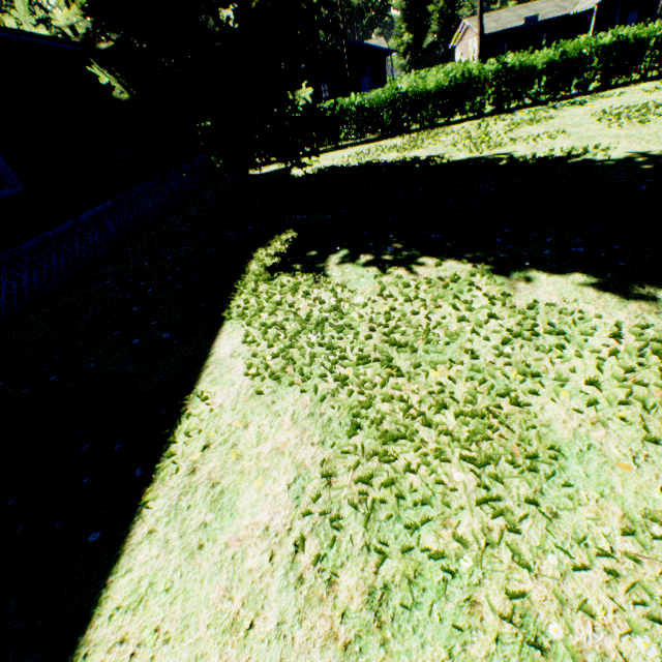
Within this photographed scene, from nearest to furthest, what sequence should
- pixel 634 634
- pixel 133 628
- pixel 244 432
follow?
pixel 634 634 < pixel 133 628 < pixel 244 432

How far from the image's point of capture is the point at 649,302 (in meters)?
3.51

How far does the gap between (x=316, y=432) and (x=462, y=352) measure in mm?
1726

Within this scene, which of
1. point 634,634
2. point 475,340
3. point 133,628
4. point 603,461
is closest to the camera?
point 634,634

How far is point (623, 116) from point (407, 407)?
13681 mm

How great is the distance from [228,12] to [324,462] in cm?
1567

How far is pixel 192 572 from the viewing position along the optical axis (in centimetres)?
224

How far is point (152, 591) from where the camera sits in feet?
7.22

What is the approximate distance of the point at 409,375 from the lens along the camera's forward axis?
10.7ft

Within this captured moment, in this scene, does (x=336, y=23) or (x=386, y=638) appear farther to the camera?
(x=336, y=23)

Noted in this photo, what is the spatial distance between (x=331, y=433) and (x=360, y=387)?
572mm

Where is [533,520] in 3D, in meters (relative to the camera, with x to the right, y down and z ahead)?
(1.29, 1.21, 2.11)

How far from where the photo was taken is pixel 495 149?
10.4 m

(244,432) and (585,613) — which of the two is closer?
(585,613)

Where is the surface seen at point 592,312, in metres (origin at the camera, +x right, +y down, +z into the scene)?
(2.80, -0.19, 3.55)

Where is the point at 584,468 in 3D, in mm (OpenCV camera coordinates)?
(1764, 952, 2299)

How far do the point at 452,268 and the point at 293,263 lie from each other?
2.86 meters

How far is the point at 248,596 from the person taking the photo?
2.07 m

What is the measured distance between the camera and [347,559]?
2.13m

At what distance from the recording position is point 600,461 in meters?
2.31

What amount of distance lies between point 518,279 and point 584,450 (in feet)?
8.33

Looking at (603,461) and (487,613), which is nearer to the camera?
(487,613)

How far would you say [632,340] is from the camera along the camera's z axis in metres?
3.12
